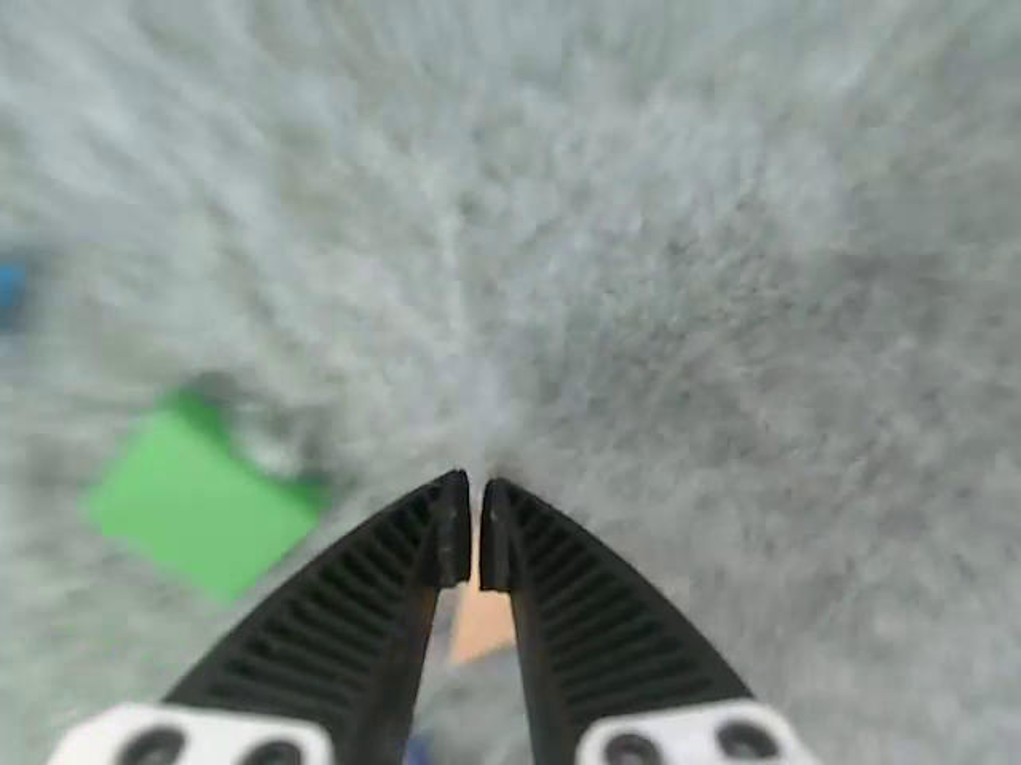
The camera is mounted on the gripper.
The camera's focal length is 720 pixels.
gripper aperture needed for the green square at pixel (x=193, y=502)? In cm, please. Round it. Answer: About 4 cm.
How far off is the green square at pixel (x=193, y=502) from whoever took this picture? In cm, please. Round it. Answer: About 14 cm.
